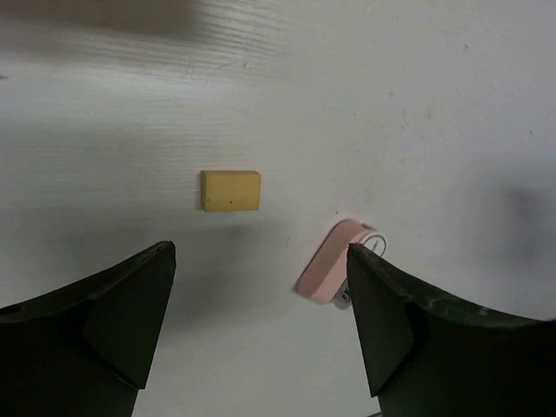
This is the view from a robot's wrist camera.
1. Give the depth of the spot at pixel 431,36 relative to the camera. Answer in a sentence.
Seen from the camera, the spot at pixel 431,36 lies at a depth of 0.225 meters.
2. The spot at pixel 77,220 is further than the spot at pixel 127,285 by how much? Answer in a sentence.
The camera's distance to the spot at pixel 77,220 is greater than its distance to the spot at pixel 127,285 by 0.074 meters.
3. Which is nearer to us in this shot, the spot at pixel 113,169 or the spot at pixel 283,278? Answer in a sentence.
The spot at pixel 113,169 and the spot at pixel 283,278 differ in depth, and the closer of them is the spot at pixel 113,169.
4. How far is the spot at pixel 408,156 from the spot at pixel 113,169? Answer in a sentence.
The 3D distance between the spot at pixel 408,156 and the spot at pixel 113,169 comes to 0.199 meters.
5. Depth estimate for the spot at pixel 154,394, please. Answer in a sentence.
The distance from the camera to the spot at pixel 154,394 is 0.230 meters.
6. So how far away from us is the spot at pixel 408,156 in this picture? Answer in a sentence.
The camera sees the spot at pixel 408,156 at a depth of 0.251 meters.
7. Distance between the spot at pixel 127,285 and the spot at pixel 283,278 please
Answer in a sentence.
The straight-line distance between the spot at pixel 127,285 and the spot at pixel 283,278 is 0.150 meters.
